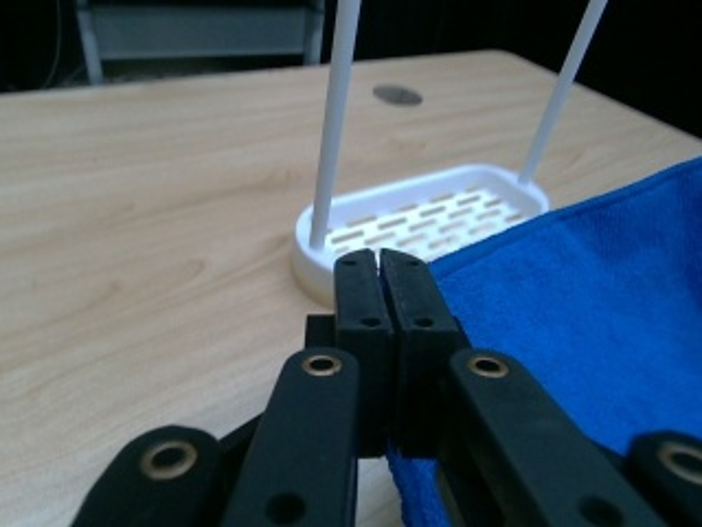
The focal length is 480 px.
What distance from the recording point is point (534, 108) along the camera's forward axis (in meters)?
0.495

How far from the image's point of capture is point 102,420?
17.6 cm

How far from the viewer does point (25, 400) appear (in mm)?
176

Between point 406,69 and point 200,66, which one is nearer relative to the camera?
point 406,69

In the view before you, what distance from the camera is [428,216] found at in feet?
0.956

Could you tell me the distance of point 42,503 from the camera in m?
0.152

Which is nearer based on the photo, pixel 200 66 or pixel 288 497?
pixel 288 497

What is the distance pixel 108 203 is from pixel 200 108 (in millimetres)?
143

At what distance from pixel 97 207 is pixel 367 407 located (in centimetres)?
24.6

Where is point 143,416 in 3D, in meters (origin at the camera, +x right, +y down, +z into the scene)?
(-0.080, 0.059, 0.180)

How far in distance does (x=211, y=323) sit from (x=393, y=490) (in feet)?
0.352

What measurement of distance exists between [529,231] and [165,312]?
0.538 feet

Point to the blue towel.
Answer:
[632,286]

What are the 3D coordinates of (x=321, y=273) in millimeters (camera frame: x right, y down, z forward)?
(-14, 5, 227)

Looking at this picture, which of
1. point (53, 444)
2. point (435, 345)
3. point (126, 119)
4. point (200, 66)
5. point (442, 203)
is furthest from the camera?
point (200, 66)

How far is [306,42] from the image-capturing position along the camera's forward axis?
1712 millimetres

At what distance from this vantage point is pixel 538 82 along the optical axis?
563 millimetres

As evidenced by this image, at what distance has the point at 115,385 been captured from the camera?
0.188m
